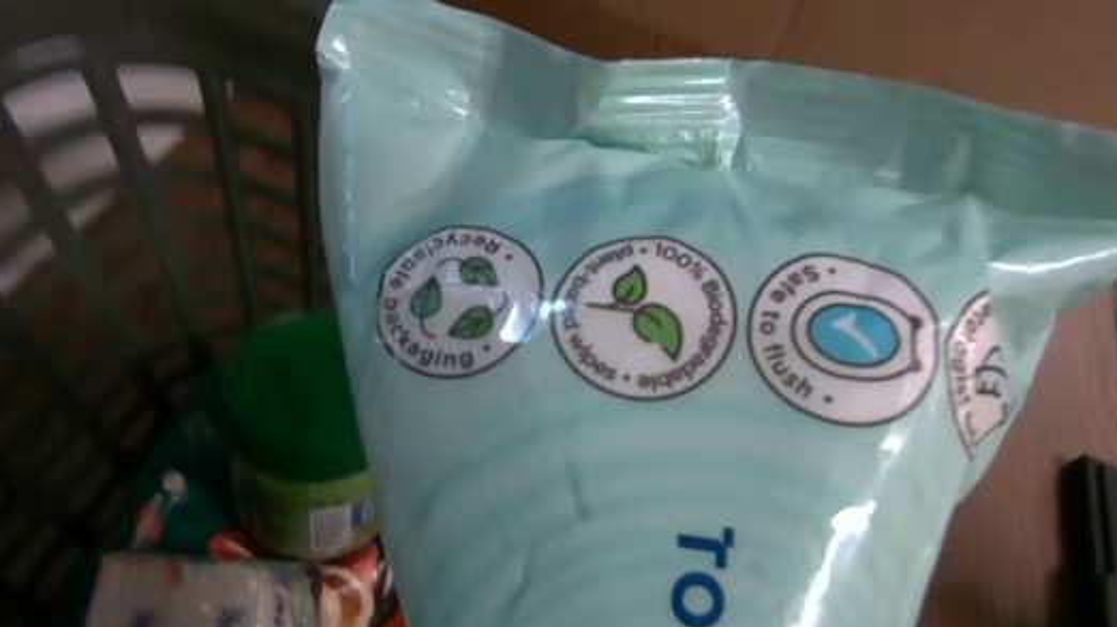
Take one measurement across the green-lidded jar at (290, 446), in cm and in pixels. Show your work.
Physical size ≈ 9.0 cm
Opposite edges: (267, 324), (313, 560)
Size in the image = sqrt((313 - 267)^2 + (560 - 324)^2) = 240 px
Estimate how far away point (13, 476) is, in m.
0.274
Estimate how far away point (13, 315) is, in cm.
25.4
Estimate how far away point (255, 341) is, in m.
0.245
